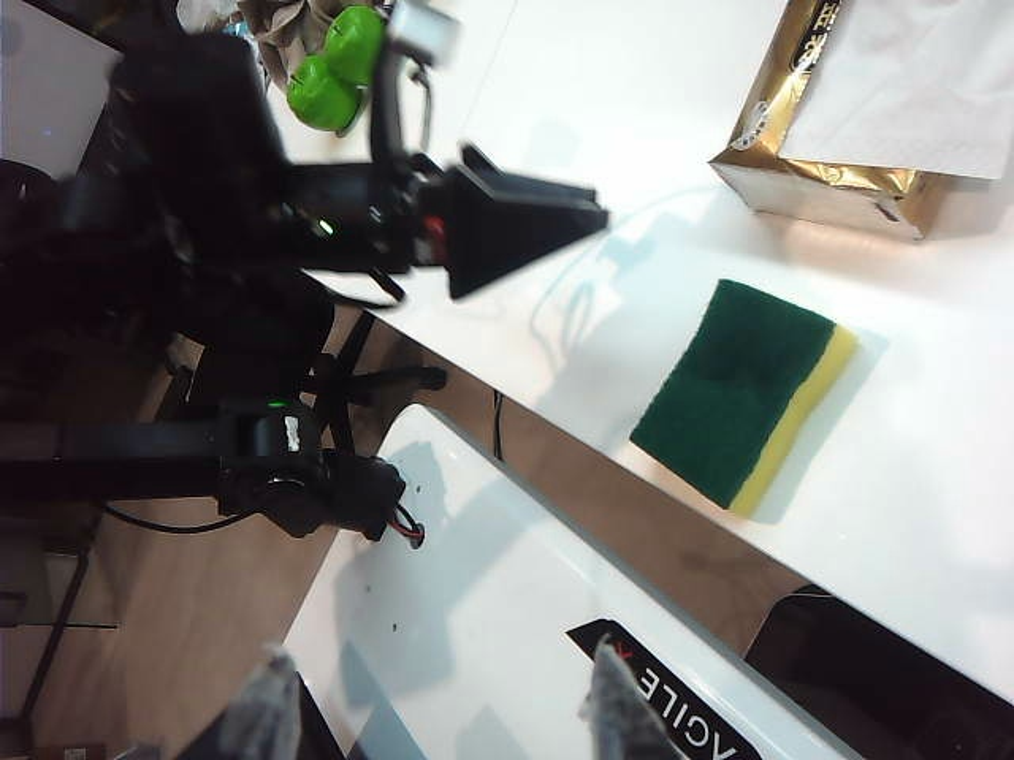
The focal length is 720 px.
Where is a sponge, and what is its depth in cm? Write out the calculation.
Pixel: (762, 360)
Endpoints: (690, 483), (793, 305)
Span in the image = sqrt((793 - 690)^2 + (483 - 305)^2) = 206 px
True span: about 10.0 cm
Depth = focal length * true span / span in the image = 720 * 10.0 / 206 = 35.0 cm
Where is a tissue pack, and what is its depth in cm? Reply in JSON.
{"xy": [892, 201], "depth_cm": 31.0}
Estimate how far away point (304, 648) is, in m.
0.64
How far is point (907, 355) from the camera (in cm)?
33.1
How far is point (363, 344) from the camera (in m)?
2.31
